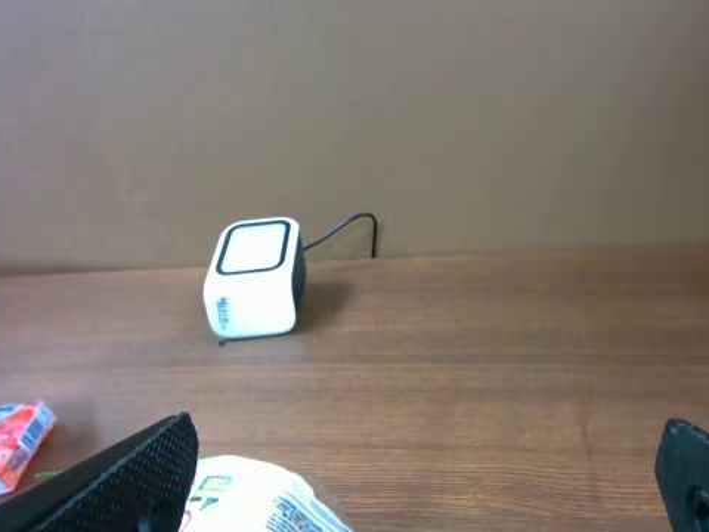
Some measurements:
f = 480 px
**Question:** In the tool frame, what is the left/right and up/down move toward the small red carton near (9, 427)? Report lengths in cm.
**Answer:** The gripper should go 31.4 cm left and 18.7 cm down.

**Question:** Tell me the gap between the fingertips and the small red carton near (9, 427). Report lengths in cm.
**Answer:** Looks like 41.6 cm.

